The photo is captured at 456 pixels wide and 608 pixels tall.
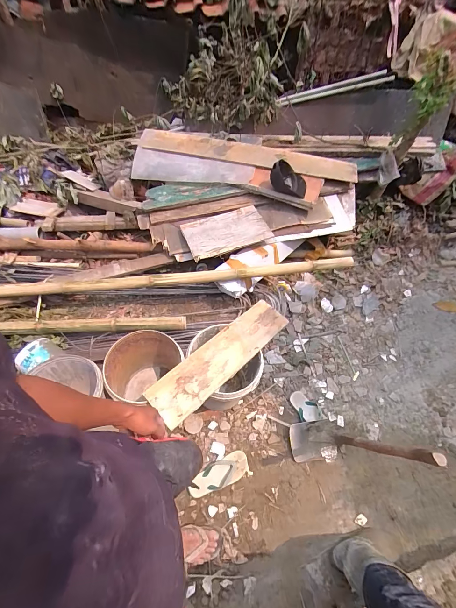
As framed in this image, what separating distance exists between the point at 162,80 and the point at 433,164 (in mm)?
1852

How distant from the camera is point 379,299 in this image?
1.772 m

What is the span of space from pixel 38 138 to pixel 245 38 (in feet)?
5.483

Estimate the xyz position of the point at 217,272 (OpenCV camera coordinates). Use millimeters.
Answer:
(-58, -168, 1514)

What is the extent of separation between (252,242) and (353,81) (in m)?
1.172

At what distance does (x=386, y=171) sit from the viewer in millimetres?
1793

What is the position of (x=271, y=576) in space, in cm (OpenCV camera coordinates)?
(15.9, 99.0, 104.6)

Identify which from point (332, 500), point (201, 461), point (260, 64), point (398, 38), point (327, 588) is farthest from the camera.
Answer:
point (398, 38)

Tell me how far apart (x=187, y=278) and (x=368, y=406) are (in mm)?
1123

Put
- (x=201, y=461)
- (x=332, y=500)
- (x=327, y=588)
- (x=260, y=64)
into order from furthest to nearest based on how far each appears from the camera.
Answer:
(x=260, y=64), (x=332, y=500), (x=327, y=588), (x=201, y=461)

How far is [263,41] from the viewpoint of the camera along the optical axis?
4.378 feet

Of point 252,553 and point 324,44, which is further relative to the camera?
point 324,44

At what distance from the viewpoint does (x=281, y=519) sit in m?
1.143

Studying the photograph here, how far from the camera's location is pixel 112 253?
1.800 meters

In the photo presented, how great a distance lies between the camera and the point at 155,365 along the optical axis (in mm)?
1449

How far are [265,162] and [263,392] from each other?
4.641ft

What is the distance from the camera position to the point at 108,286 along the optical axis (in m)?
1.523

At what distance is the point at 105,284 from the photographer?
151.1 cm

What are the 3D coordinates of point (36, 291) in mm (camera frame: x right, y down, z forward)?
(-979, -63, 1474)

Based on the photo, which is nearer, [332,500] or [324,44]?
[332,500]

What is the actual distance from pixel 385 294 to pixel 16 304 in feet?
6.975

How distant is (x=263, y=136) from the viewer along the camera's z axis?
1.882 meters
